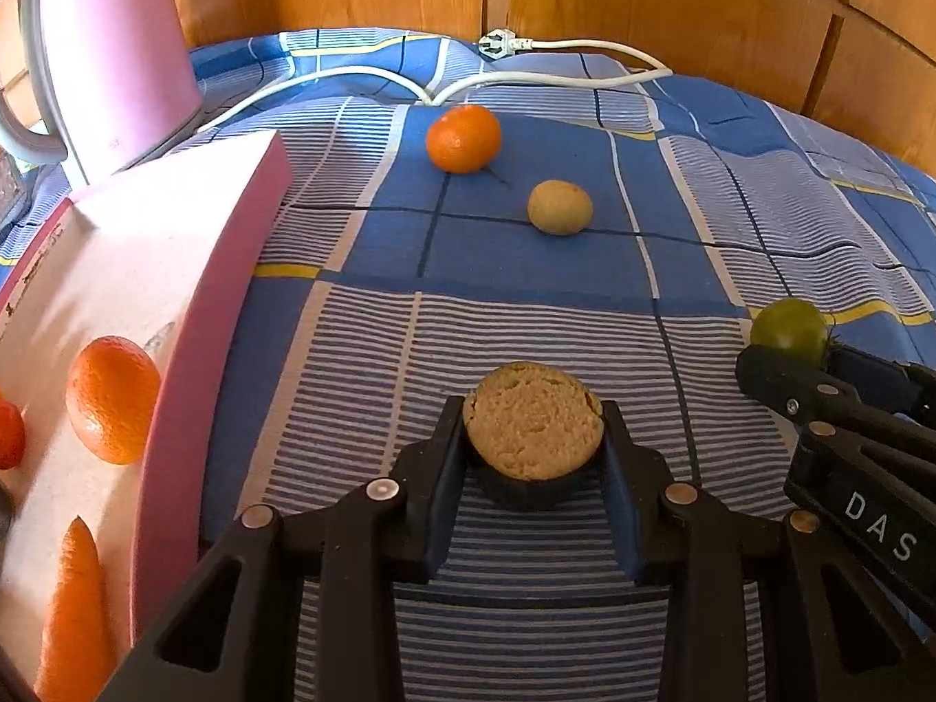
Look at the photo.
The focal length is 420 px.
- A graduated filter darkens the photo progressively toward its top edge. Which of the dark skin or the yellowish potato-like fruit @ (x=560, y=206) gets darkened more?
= the yellowish potato-like fruit
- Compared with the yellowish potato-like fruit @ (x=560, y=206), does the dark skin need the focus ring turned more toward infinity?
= no
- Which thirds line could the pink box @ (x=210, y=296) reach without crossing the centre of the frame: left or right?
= left
